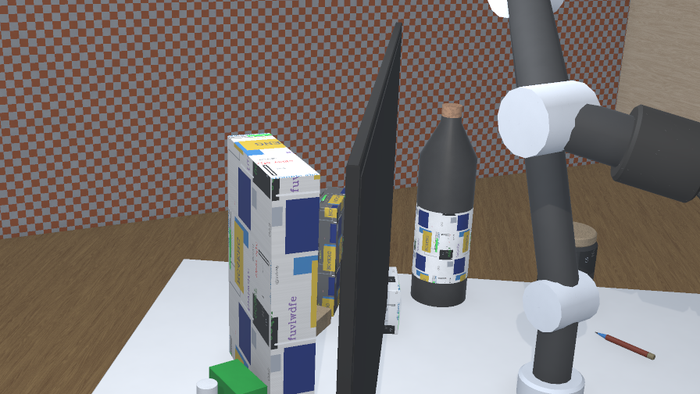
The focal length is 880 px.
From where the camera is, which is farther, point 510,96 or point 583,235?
point 583,235

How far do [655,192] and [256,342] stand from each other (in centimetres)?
51.4

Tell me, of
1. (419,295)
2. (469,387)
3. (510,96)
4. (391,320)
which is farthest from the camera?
(419,295)

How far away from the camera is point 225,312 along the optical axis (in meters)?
1.328

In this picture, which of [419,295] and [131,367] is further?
[419,295]

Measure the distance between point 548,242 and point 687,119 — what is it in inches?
12.32

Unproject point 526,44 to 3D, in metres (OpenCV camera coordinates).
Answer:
(0.178, -0.153, 0.884)

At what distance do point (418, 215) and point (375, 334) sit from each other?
51.4 cm

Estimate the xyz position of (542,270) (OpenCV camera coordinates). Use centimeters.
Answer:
(23.4, 9.0, 107.0)

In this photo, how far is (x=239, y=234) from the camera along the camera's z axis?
1103mm

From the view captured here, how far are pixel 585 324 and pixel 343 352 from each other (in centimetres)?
88.5

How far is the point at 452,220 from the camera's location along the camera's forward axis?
132.5 centimetres

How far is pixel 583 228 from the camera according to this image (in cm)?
137.3

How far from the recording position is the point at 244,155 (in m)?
1.045

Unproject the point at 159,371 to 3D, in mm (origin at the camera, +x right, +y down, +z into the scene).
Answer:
(-250, 230, 1157)

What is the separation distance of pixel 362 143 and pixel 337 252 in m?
0.775

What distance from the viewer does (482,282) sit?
1.466 m

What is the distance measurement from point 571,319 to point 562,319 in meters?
0.019

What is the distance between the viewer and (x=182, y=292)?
1387mm

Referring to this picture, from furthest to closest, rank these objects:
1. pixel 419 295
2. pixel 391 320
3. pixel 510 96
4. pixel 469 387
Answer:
1. pixel 419 295
2. pixel 391 320
3. pixel 469 387
4. pixel 510 96

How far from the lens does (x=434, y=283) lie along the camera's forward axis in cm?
135.9

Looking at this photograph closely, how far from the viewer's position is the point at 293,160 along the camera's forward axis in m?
1.019
